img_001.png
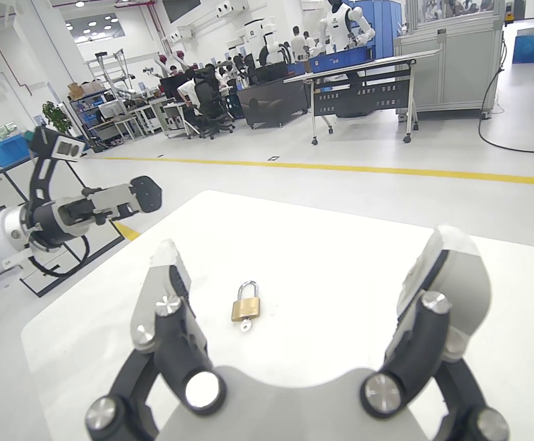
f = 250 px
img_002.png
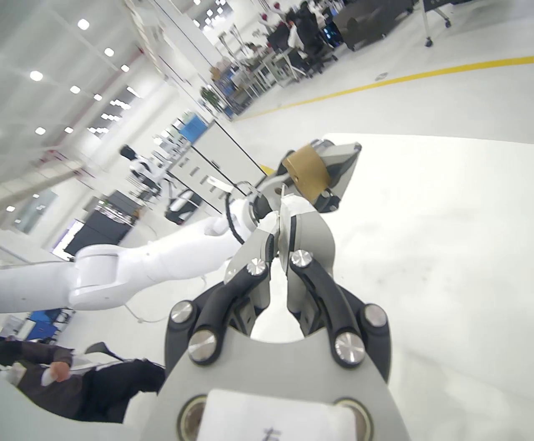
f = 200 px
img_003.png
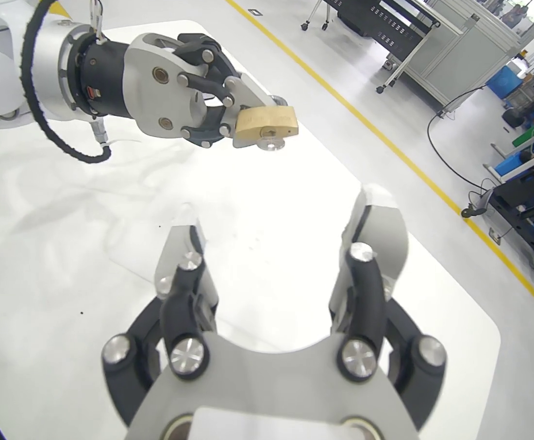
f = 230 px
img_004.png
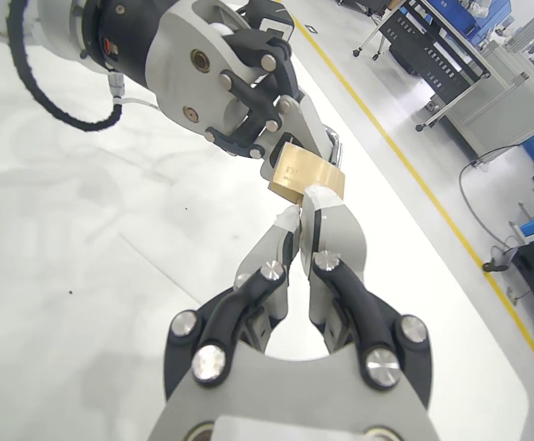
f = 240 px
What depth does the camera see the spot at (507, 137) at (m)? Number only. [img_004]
2.1
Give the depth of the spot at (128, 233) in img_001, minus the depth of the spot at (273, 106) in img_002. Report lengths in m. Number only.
-2.3
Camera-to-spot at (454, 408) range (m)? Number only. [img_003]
0.3
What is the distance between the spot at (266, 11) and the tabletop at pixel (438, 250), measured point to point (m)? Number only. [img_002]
7.3
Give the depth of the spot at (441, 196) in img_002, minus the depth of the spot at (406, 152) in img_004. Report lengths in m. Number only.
-1.6
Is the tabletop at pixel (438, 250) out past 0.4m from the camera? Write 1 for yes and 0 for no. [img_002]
0
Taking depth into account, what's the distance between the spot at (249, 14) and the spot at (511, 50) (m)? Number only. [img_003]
2.6
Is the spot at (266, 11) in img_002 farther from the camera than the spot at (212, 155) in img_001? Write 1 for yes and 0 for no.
1
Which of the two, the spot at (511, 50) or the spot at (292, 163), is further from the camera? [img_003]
spot at (511, 50)
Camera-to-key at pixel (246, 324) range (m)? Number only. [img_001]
0.4
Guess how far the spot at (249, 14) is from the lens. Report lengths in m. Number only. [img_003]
2.2
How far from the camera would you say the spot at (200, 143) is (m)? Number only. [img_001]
5.0
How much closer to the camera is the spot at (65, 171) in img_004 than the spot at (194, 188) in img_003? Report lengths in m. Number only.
0.1
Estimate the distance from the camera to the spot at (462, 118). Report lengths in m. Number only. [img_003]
2.8
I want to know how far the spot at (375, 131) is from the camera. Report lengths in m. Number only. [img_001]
2.9
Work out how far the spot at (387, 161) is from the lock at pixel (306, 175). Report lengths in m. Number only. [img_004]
1.9
